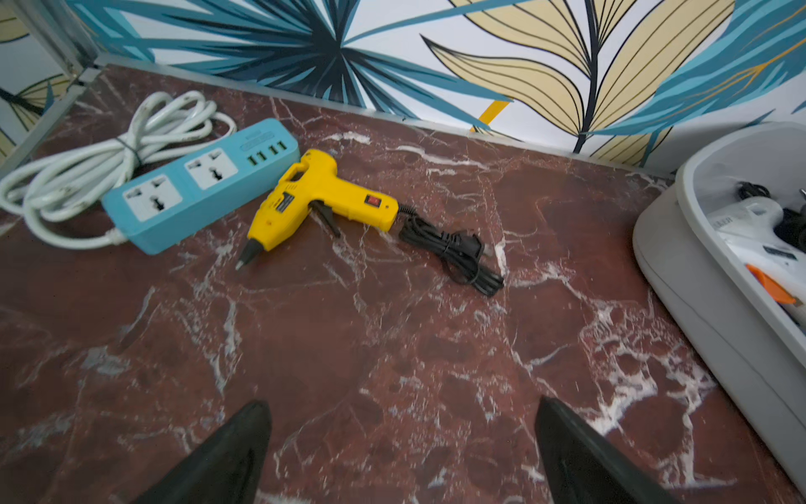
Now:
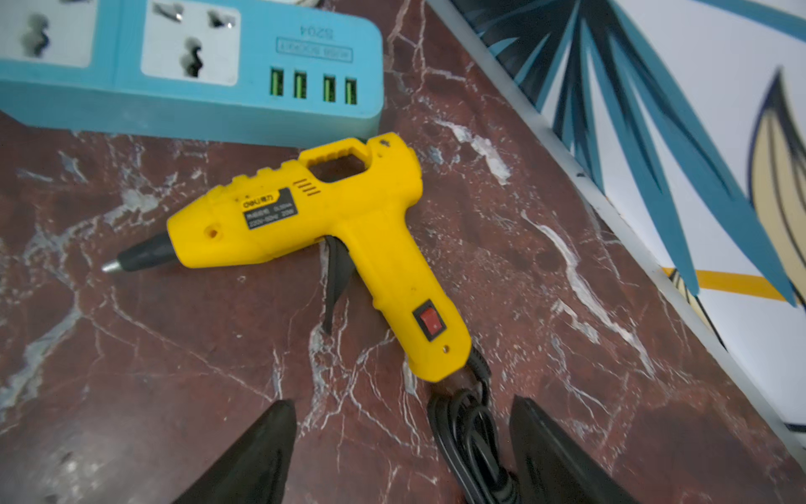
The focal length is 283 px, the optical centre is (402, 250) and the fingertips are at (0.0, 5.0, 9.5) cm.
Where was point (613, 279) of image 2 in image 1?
[444, 146]
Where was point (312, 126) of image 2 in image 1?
[275, 169]
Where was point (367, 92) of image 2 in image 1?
[288, 141]
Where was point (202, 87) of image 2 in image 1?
[227, 179]
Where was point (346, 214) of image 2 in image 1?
[313, 187]
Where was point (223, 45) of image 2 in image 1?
[223, 162]
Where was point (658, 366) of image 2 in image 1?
[489, 164]
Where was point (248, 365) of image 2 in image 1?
[316, 275]
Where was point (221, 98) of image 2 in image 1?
[236, 179]
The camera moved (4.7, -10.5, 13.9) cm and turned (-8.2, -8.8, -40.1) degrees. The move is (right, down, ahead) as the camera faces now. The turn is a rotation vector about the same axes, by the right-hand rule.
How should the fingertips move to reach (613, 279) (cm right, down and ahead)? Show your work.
In image 1: (444, 146)
Lens distortion: small, but non-square pixels can throw off triangulation
Depth ≈ 18.8 cm
Right of the camera ≈ 14.1 cm
Down from the camera ≈ 1.8 cm
Offset = (right, down, depth) − fingertips = (14.1, 1.8, 18.8) − (0.0, 5.0, 9.5) = (14.1, -3.2, 9.3) cm
Between the fingers? no
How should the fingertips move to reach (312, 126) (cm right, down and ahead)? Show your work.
In image 1: (275, 169)
Lens distortion: small, but non-square pixels can throw off triangulation
Depth ≈ 13.2 cm
Right of the camera ≈ -4.2 cm
Down from the camera ≈ -5.4 cm
Offset = (right, down, depth) − fingertips = (-4.2, -5.4, 13.2) − (0.0, 5.0, 9.5) = (-4.2, -10.4, 3.7) cm
Between the fingers? no
